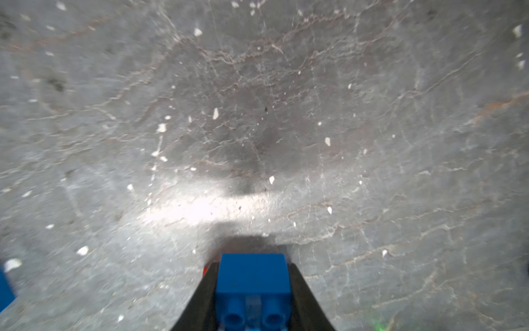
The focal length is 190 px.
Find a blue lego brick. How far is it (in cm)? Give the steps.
Location: (254, 291)
Opposite edges: (215, 292), (291, 292)
Size in the image = 291 - 215 = 76 px
Real size ≈ 2.8 cm
Distance = focal length · real size / size in the image = 190 · 2.8 / 76 = 7.0 cm
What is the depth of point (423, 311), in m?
0.215
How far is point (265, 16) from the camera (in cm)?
11.3
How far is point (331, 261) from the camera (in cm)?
17.7
